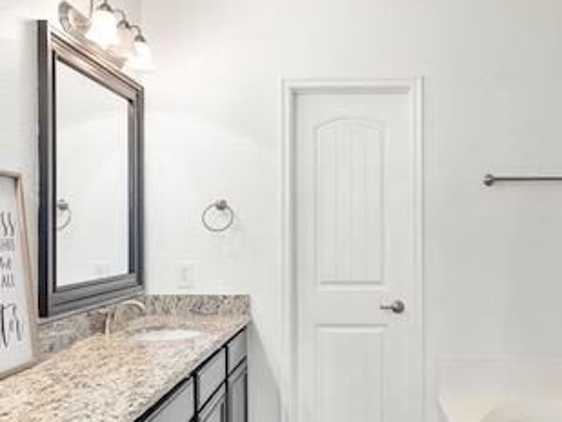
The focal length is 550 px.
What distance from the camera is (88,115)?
2.42m

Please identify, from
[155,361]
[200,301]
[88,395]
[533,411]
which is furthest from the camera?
[200,301]

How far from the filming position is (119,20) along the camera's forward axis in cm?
255

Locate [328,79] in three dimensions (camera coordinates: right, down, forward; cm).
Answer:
(25, -66, 283)

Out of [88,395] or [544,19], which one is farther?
[544,19]

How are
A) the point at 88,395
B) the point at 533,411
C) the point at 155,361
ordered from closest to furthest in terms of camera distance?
1. the point at 88,395
2. the point at 155,361
3. the point at 533,411

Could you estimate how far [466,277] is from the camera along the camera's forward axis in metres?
2.68

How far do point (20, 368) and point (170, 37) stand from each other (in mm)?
1811

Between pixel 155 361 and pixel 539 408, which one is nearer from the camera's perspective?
pixel 155 361

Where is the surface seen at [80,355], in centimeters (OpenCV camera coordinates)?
(-68, 50, 198)

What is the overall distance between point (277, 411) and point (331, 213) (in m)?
1.05

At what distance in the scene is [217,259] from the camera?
9.38 feet

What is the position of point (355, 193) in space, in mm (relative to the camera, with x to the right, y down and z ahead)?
(395, -85, 2852)

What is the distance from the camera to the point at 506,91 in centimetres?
270

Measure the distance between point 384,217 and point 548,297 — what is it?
917 mm

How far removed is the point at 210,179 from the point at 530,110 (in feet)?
5.40

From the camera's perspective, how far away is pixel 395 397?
275cm

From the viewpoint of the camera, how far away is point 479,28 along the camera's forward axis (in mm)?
2739

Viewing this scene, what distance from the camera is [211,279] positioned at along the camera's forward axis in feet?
9.38

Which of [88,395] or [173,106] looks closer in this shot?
[88,395]

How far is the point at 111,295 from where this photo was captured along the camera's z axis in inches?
99.1

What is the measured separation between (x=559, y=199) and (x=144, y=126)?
212 centimetres

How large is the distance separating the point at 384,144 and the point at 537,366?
1.36 meters
